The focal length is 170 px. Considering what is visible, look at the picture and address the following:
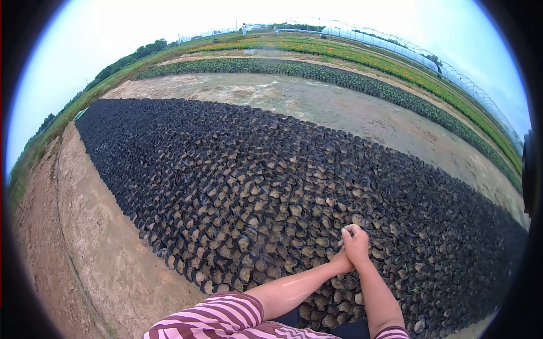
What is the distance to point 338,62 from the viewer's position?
16.339 ft

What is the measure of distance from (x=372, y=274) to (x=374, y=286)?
3.5cm

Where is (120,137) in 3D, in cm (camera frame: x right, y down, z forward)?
(-186.5, -43.3, 147.6)

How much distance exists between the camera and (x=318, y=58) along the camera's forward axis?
5.240 meters

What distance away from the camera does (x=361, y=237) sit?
40.2cm

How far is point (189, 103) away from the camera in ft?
6.133

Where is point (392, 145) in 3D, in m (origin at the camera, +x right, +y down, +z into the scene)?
(1.206, -0.283, 1.430)

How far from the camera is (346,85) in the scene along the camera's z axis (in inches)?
100.00

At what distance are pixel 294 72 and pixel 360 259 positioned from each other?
336.1 cm

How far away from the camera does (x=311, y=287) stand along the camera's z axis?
350 mm

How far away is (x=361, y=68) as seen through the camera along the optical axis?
478.5cm

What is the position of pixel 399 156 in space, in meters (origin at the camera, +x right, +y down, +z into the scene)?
(1.101, -0.145, 1.212)

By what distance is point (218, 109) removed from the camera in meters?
1.687

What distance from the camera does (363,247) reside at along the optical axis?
38.6cm
